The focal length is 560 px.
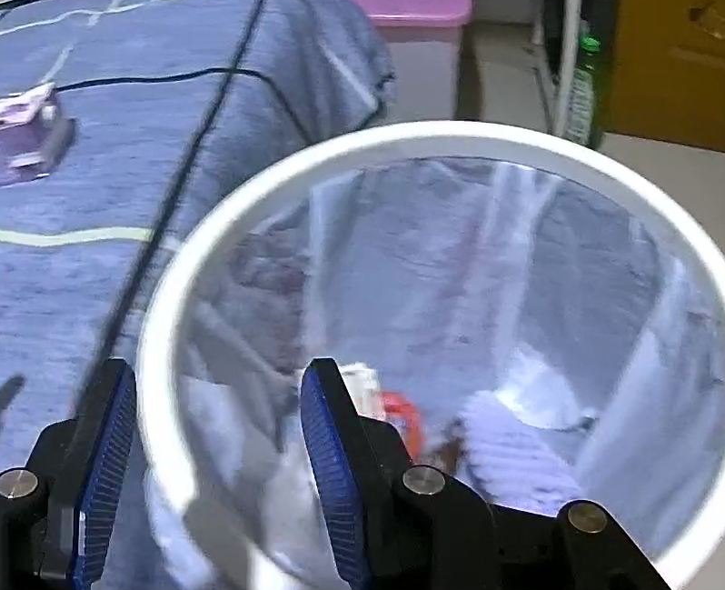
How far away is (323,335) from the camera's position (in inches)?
12.50

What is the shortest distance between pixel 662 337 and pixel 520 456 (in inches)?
3.52

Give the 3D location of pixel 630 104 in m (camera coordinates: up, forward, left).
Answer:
(0.372, 1.046, -0.592)

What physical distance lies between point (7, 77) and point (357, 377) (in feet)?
1.21

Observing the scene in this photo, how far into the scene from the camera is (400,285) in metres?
0.32

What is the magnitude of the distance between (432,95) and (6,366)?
2.949 ft

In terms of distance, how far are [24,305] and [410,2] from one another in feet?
2.80

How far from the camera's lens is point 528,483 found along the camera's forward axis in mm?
256

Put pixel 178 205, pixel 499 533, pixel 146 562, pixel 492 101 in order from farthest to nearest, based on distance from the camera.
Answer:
1. pixel 492 101
2. pixel 178 205
3. pixel 146 562
4. pixel 499 533

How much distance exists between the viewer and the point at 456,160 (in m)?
0.28

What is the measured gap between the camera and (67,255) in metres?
0.23

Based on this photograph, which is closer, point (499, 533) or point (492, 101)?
point (499, 533)

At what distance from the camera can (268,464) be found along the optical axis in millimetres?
218

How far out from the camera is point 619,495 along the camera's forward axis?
222mm

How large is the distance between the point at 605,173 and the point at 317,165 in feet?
0.47

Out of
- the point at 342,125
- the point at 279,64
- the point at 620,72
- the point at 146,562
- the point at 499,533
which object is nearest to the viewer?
the point at 499,533

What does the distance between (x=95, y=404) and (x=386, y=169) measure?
21.5cm

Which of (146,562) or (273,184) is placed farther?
(273,184)

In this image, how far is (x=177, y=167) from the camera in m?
0.26

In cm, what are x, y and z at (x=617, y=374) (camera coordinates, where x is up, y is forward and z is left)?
(-4.3, 27.2, -13.6)

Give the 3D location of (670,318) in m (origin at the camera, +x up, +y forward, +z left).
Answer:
(-0.014, 0.230, -0.144)

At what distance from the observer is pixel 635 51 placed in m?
0.96

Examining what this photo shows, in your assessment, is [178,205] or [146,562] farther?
[178,205]
